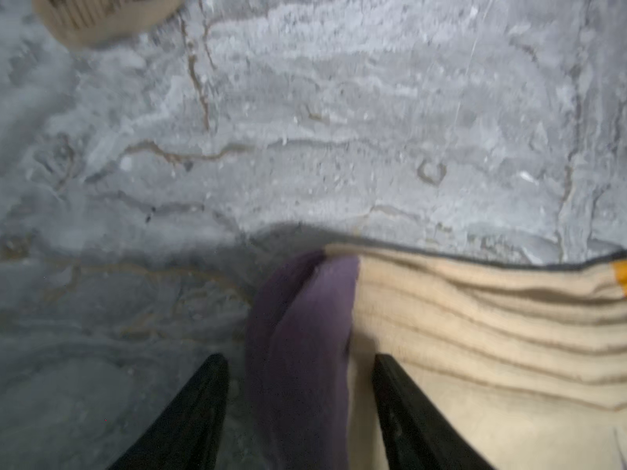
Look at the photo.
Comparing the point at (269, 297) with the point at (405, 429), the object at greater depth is the point at (269, 297).
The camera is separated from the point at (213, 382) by eight centimetres.
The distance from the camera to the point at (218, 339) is ten centimetres.
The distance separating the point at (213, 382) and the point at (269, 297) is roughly three centimetres.
